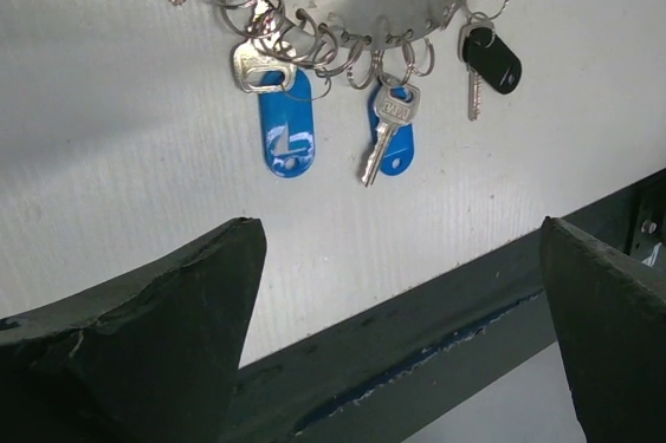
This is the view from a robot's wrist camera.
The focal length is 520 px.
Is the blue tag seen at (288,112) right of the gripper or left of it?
Looks like left.
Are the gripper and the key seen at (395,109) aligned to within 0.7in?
no
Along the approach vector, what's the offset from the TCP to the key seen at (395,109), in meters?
Around 0.096m to go.
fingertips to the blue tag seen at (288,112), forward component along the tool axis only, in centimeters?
About 7.1cm along the axis.
